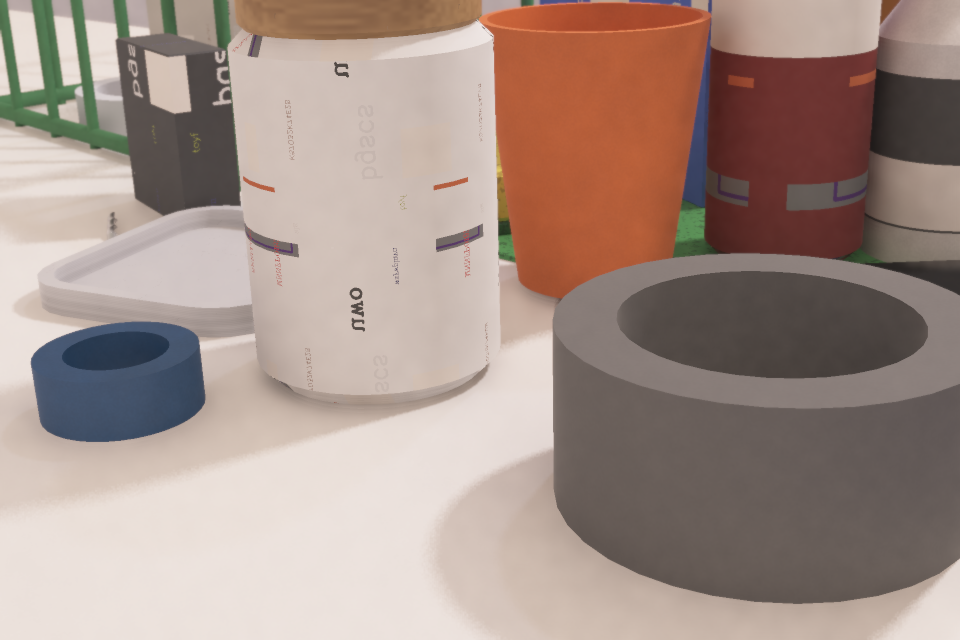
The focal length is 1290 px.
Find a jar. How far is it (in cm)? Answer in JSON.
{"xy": [368, 193], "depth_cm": 36.8}
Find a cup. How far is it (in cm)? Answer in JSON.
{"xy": [594, 133], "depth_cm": 44.3}
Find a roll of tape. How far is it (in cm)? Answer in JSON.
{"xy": [760, 445], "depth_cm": 27.6}
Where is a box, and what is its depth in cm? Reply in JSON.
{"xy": [178, 122], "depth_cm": 56.5}
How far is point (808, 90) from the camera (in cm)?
46.7
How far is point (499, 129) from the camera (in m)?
0.469
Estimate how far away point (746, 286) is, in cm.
36.0
